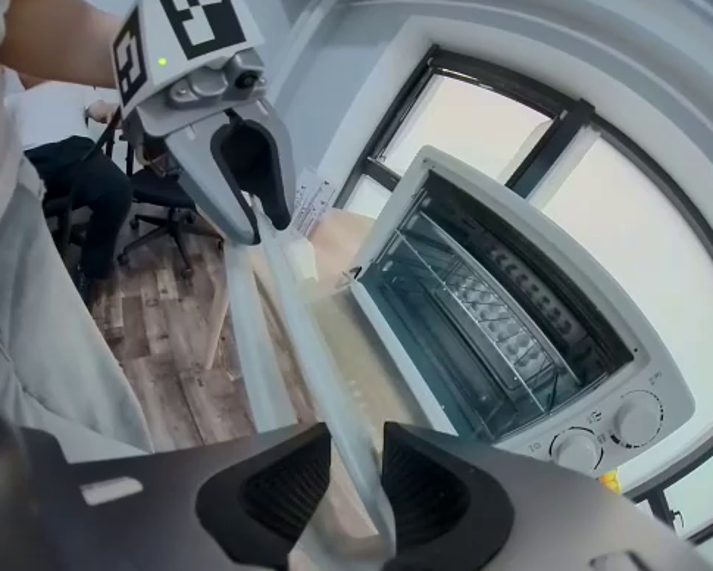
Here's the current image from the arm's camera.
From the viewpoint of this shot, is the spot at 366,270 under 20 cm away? nope
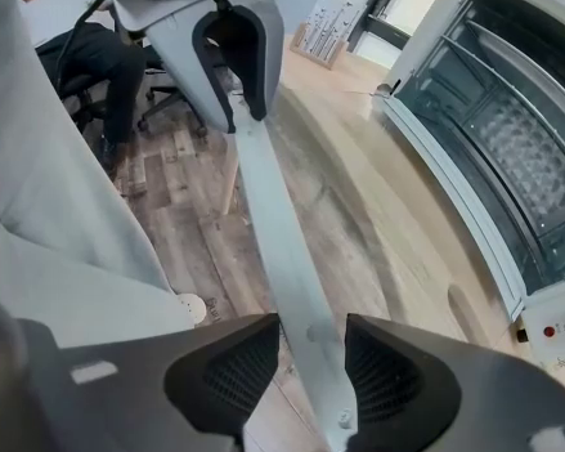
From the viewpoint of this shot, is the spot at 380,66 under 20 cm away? nope
